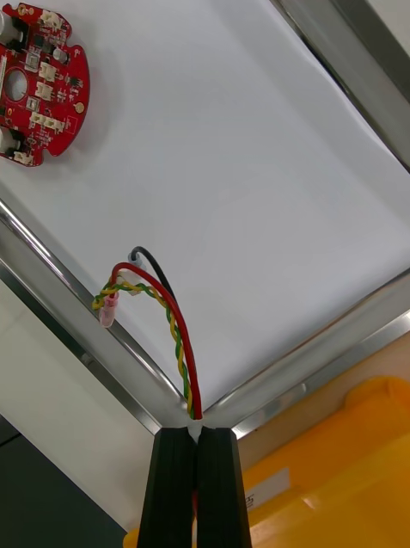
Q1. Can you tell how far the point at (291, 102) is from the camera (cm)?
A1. 20.1

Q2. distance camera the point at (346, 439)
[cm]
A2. 21.9

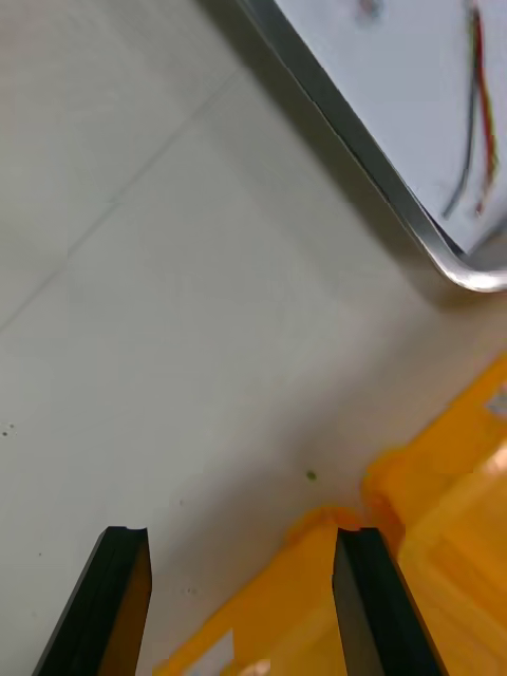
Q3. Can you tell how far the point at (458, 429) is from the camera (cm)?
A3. 24.0

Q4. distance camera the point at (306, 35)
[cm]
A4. 20.3

